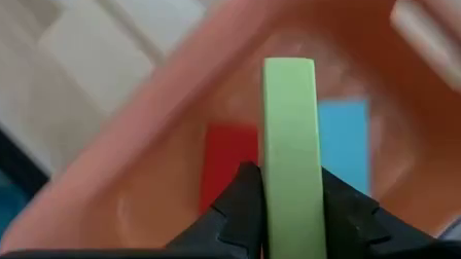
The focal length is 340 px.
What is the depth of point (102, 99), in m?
0.202
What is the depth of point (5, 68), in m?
0.201
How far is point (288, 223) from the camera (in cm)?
8.4
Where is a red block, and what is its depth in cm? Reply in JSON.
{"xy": [231, 139], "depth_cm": 19.2}
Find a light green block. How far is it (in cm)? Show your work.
Position in the image: (292, 155)
Opposite edges: (263, 179), (320, 176)
Size in pixels = √((320 - 263)² + (179 - 176)²) = 57 px
Actual size ≈ 1.5 cm
Depth = focal length · actual size / size in pixels = 340 · 1.5 / 57 = 8.9 cm
